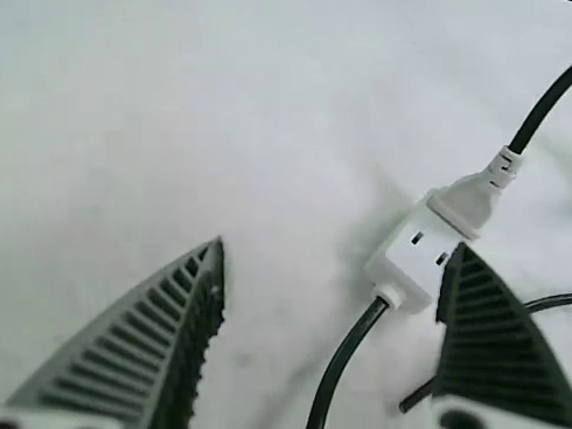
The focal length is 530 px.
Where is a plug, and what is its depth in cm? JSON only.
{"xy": [406, 265], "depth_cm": 18.4}
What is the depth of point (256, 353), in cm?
18.3
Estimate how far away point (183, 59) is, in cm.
23.6
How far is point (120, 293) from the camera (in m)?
0.18
